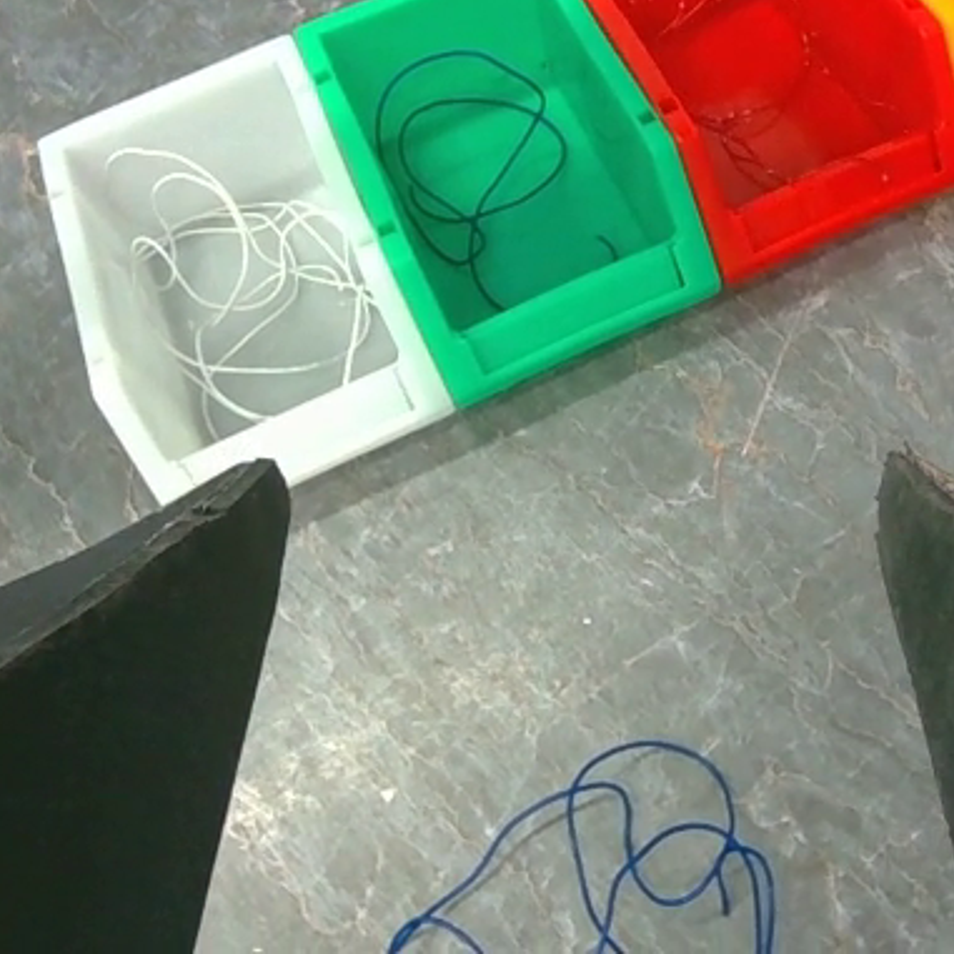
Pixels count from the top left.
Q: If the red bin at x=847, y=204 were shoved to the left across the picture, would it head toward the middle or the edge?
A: the middle
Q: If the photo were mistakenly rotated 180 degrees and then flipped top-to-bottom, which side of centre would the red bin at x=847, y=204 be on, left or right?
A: left
